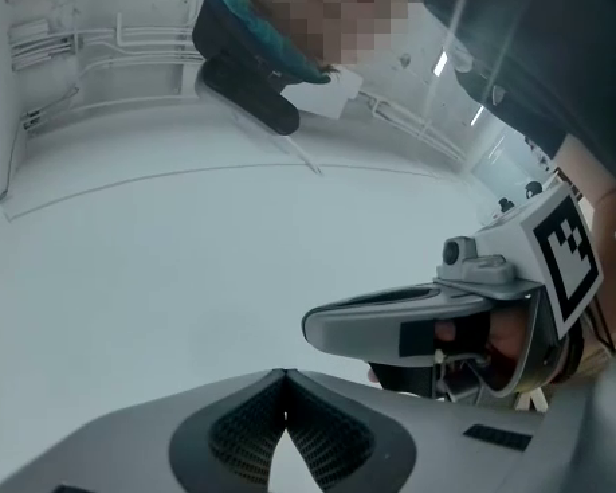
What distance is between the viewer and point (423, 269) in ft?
3.288

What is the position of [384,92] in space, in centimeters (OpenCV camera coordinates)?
(110.0, -214.8, 246.2)

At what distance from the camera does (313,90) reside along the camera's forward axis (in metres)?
1.559

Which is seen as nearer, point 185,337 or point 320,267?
point 185,337

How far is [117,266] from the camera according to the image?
1.479ft

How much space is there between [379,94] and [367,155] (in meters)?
0.808

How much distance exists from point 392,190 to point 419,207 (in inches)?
10.24

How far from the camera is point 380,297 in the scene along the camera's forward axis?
0.160 metres

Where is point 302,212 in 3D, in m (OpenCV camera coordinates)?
(-0.023, -0.153, 0.919)

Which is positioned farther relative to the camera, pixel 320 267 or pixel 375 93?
pixel 375 93

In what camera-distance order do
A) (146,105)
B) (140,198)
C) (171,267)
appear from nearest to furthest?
1. (171,267)
2. (140,198)
3. (146,105)

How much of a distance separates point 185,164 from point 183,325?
809 mm

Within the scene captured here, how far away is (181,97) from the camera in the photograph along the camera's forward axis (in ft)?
3.889

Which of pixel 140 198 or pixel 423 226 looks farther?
pixel 423 226

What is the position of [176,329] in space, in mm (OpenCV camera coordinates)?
(-331, 208, 420)

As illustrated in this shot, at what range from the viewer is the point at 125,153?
2.571 feet

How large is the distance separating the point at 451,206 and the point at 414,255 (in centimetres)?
152.3

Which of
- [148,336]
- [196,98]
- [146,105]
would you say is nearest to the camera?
[148,336]

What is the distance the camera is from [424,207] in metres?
1.617

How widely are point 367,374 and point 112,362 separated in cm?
68.7

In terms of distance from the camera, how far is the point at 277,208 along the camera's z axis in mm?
875

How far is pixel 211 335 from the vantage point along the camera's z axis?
0.448m

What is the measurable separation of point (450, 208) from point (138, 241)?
2533mm
